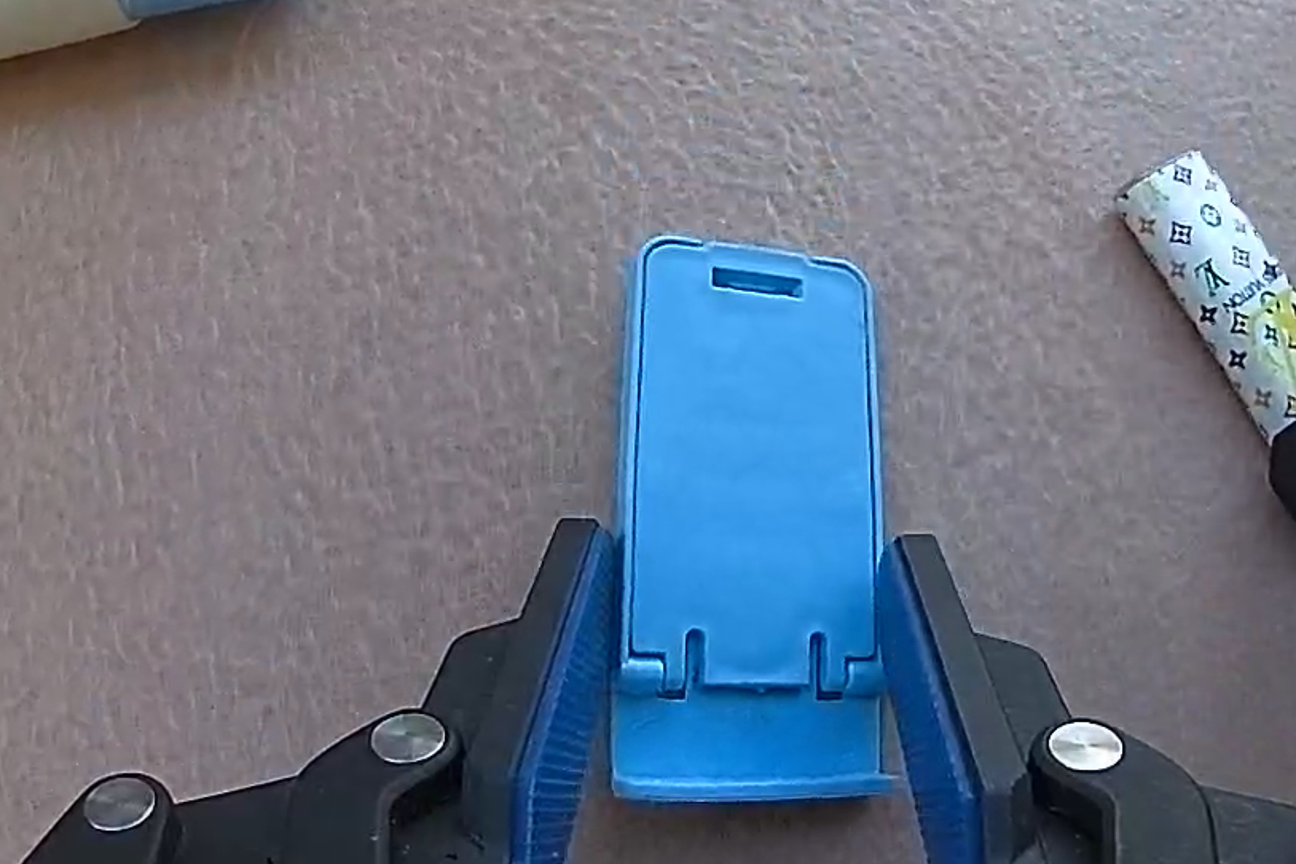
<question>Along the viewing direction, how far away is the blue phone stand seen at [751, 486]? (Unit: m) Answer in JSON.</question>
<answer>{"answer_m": 0.127}</answer>
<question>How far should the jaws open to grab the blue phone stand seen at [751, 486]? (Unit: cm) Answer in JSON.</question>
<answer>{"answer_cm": 3.6}</answer>
